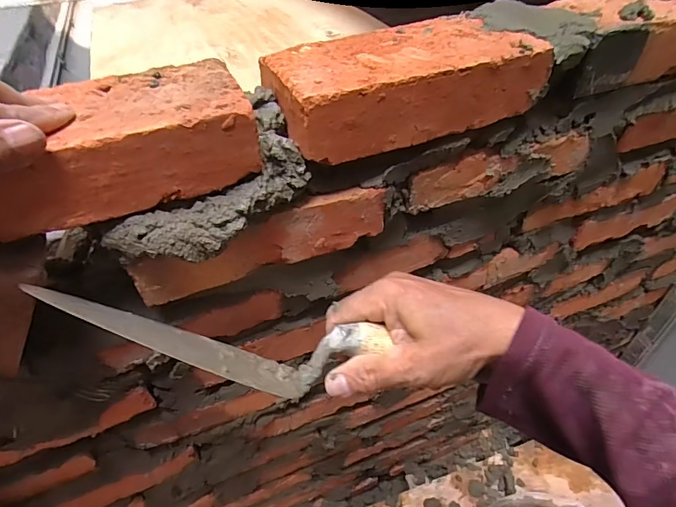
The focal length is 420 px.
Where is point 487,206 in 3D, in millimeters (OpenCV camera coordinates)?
(136, -42, 382)

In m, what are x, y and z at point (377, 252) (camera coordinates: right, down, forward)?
(0.035, -0.001, 0.373)

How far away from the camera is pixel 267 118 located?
0.285 m

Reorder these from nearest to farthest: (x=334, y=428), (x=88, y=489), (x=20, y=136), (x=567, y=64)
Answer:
(x=20, y=136), (x=567, y=64), (x=88, y=489), (x=334, y=428)

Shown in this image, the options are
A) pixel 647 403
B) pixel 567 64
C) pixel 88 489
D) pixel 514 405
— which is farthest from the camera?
pixel 88 489

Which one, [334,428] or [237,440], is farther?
[334,428]

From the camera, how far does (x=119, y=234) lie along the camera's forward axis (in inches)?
9.96

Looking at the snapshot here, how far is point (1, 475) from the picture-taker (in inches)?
14.27

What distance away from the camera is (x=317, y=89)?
257 mm

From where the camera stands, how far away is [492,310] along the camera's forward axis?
266 millimetres

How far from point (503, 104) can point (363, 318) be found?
0.189m

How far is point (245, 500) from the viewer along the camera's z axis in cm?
60.9

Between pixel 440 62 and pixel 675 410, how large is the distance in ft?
0.816

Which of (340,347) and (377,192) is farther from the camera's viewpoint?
(377,192)

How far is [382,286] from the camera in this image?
28.2cm

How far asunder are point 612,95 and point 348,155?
249 millimetres

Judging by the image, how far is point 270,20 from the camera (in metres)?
0.839

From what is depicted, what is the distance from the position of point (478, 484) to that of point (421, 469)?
0.099 meters

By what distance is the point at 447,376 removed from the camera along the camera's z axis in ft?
0.854

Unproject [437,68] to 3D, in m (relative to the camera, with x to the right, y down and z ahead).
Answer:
(0.064, -0.119, 0.275)

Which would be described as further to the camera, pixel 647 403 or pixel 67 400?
pixel 67 400

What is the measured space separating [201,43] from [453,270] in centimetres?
61.8

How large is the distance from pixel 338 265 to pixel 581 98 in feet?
0.794
